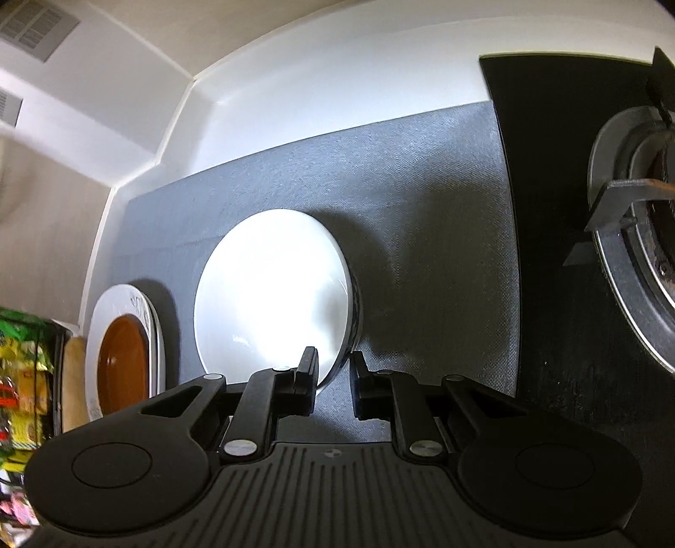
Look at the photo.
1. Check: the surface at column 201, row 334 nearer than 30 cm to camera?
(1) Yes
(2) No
(1)
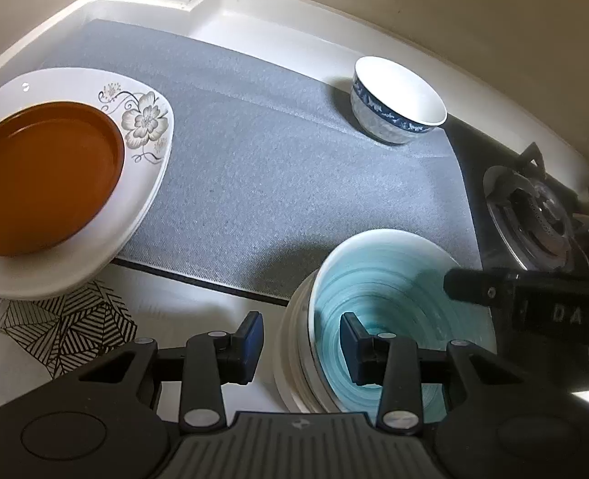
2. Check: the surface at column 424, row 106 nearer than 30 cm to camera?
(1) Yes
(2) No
(2)
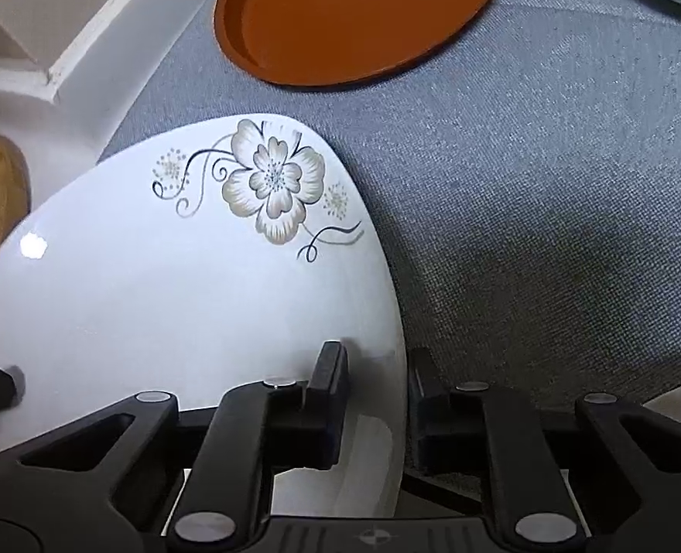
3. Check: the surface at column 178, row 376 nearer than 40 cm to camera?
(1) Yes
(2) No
(1)
